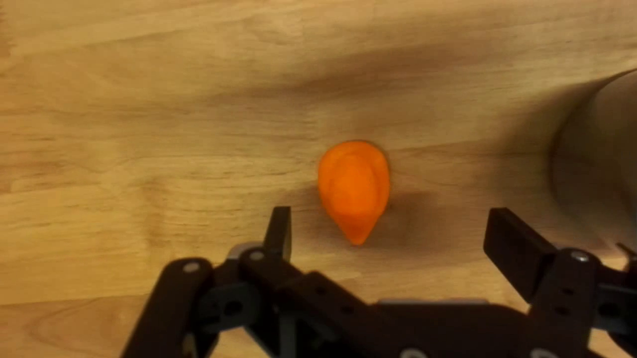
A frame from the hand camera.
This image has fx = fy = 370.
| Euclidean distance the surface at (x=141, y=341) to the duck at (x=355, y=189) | 12 centimetres |
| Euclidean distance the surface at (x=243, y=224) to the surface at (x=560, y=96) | 18 centimetres |
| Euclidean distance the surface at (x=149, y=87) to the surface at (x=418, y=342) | 19 centimetres |
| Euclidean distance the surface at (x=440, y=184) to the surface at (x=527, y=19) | 9 centimetres |
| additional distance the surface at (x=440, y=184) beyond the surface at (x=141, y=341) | 12 centimetres |
